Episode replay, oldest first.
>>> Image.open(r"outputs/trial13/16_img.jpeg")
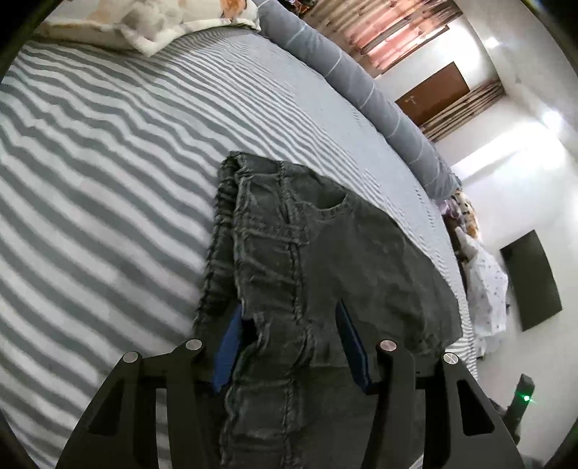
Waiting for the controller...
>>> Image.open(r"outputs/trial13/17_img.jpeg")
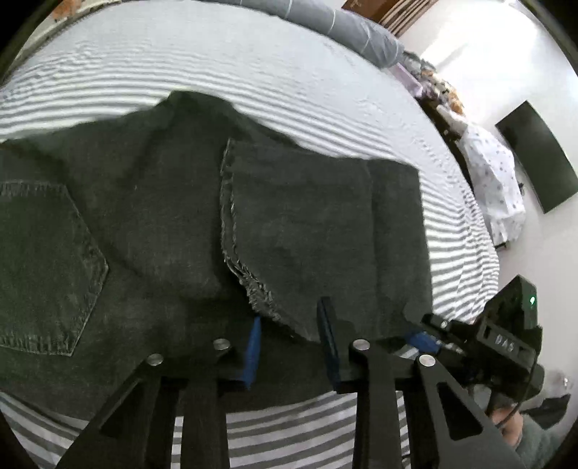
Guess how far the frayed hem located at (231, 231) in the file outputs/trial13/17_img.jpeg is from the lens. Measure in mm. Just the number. 134
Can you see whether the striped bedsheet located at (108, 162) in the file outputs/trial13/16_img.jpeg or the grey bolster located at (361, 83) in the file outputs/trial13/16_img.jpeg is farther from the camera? grey bolster
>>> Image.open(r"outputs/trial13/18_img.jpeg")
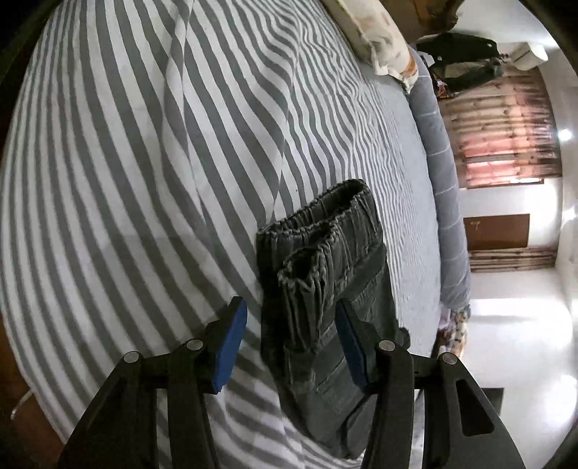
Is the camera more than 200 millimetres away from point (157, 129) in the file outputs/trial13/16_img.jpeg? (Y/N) N
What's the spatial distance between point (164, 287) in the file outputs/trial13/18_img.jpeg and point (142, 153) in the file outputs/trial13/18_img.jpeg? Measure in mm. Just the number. 64
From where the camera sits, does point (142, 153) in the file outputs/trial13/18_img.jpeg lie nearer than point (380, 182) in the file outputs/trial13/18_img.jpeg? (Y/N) Y
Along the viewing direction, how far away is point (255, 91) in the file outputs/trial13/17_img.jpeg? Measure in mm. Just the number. 219
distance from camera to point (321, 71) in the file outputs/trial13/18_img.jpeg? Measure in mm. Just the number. 196
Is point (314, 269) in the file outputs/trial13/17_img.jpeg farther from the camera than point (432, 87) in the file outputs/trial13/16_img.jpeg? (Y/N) N
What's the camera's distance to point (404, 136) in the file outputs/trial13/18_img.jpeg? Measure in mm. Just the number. 472
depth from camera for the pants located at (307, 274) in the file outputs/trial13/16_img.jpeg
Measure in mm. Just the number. 154
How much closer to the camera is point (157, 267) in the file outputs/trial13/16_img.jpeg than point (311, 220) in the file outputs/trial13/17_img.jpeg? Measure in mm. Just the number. 64
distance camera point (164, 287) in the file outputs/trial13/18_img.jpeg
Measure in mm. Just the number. 89
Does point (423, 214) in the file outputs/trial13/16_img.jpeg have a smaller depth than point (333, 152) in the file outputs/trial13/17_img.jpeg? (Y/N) N
